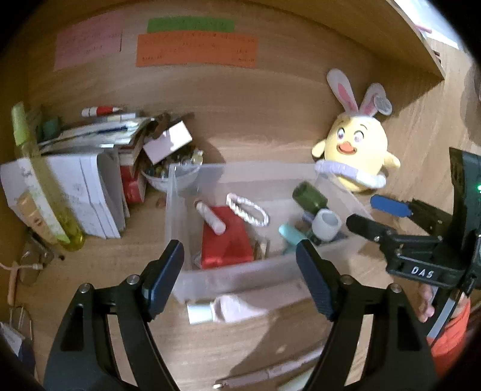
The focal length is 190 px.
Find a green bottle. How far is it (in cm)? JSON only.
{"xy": [310, 198], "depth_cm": 28.9}
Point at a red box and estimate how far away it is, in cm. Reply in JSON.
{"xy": [225, 241], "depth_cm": 21.0}
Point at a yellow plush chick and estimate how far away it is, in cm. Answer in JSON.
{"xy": [356, 150], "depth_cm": 31.4}
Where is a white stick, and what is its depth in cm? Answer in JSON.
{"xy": [210, 218], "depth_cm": 23.4}
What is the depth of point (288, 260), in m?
0.155
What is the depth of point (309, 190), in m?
0.295
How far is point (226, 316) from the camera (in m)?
0.162
